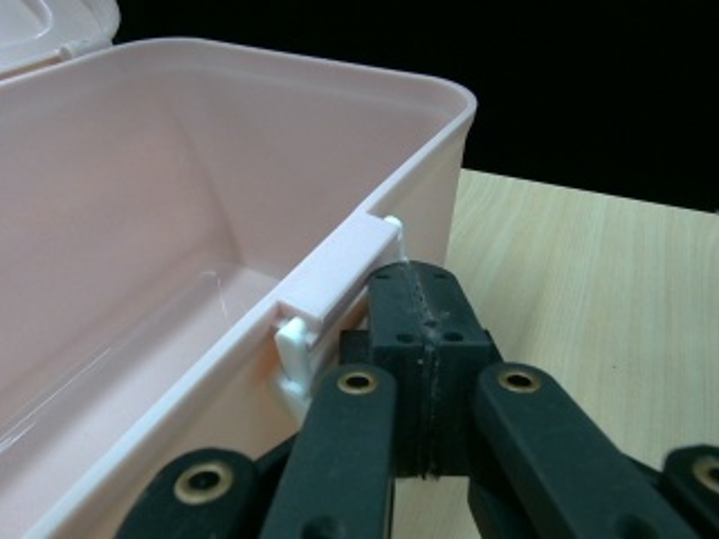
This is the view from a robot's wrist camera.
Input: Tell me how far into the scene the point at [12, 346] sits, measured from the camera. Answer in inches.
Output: 7.9
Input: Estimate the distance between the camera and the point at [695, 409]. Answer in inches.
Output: 8.4
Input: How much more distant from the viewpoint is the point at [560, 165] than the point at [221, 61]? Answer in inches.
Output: 18.4
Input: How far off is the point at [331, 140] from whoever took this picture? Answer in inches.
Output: 8.8
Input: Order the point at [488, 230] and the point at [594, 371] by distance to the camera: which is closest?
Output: point at [594, 371]
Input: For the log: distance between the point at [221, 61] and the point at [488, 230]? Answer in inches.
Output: 7.8
